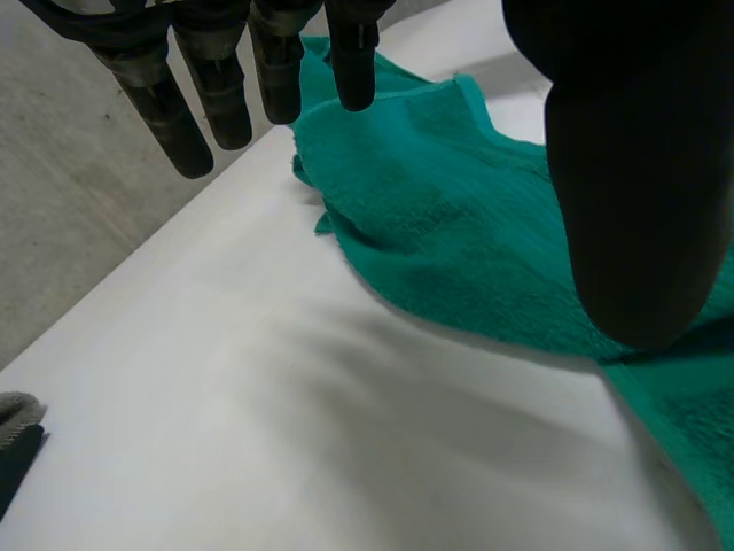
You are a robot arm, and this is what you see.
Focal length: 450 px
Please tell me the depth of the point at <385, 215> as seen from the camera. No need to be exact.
26 centimetres
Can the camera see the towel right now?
yes
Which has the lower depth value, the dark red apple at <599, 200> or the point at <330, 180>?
I can't find the dark red apple in this picture.
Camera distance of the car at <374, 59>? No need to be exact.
The camera can't see the car from here.
